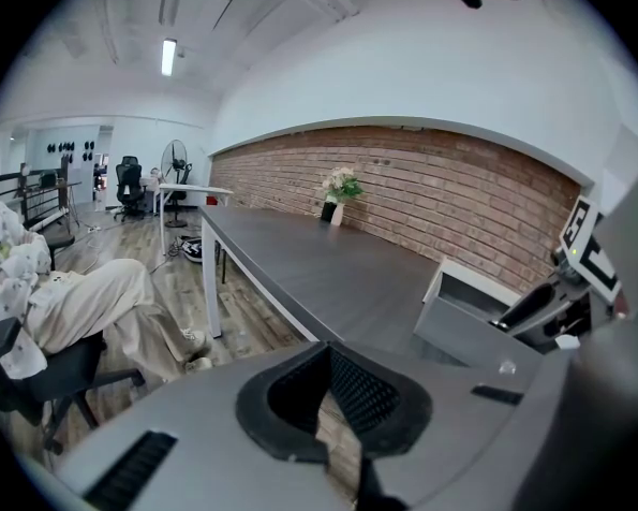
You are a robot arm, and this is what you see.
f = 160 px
- Give a pixel on a white desk, and its distance along the optical axis in feet.
- (187, 188), 4.5 feet
